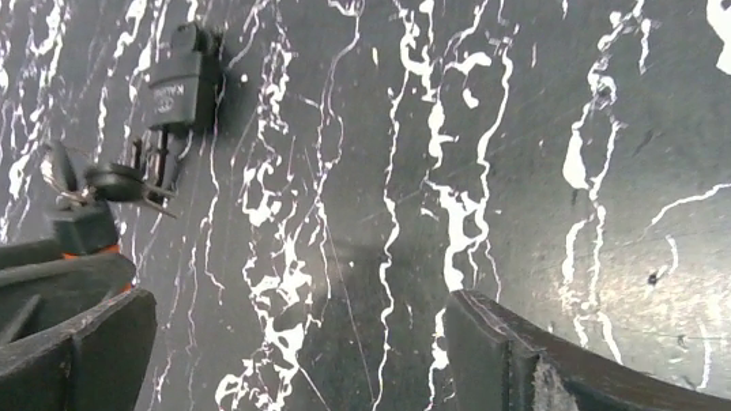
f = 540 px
the black padlock located at (185, 74) lateral offset from jaws: 8 cm to the left
forward gap from the fingertips along the gripper's pointing direction to the black padlock located at (185, 74): 23 cm
